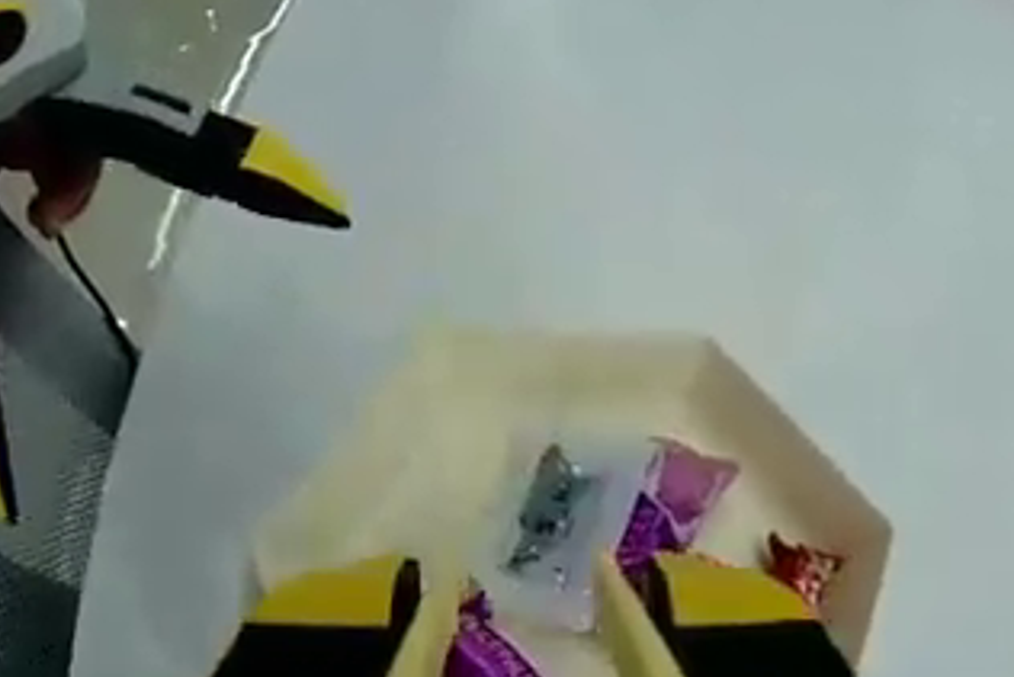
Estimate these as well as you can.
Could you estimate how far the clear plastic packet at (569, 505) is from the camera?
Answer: about 23.1 cm
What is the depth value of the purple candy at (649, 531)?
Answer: about 21.8 cm
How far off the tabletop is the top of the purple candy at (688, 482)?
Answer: about 2.6 cm
